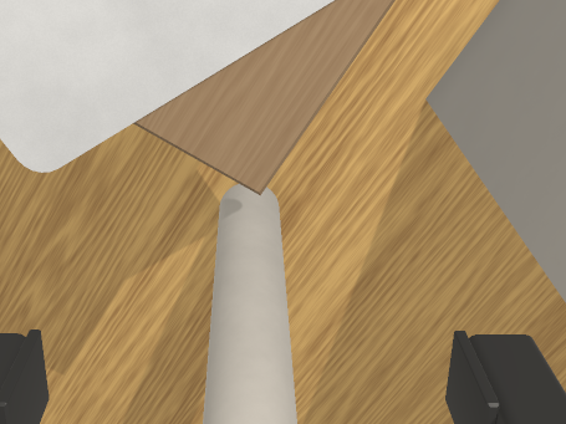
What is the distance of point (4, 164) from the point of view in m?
1.099

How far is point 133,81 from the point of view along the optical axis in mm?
356

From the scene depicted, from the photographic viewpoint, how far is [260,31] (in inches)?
13.72

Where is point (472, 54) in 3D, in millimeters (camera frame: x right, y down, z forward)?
(250, -209, 1018)

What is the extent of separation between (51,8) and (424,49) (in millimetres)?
783

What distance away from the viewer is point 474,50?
101.7 cm

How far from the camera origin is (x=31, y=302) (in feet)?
3.950

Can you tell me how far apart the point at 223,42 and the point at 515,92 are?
58.5 cm

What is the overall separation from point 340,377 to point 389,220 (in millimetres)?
303

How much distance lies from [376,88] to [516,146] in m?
0.316

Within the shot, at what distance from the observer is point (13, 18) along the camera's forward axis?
0.341 meters

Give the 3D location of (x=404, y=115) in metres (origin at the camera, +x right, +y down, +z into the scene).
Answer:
(0.173, -0.138, 1.092)

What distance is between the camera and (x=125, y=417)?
1.313m

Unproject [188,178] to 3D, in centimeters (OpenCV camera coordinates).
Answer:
(-14.0, -5.0, 112.1)

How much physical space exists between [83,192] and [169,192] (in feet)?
0.418

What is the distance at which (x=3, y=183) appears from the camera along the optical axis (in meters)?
1.112

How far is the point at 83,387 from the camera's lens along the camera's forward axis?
50.44 inches
